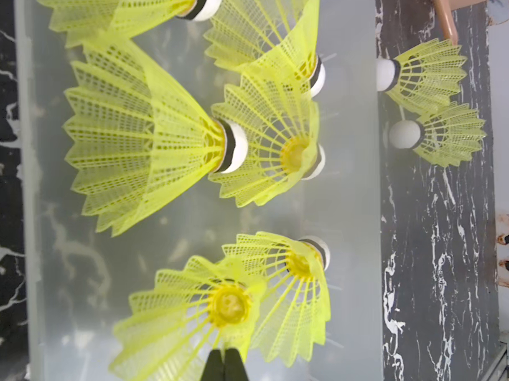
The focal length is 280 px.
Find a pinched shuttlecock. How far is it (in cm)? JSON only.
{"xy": [419, 78], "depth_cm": 24.5}
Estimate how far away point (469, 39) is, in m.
0.429
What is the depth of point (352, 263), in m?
0.177
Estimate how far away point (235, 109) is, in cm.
15.0
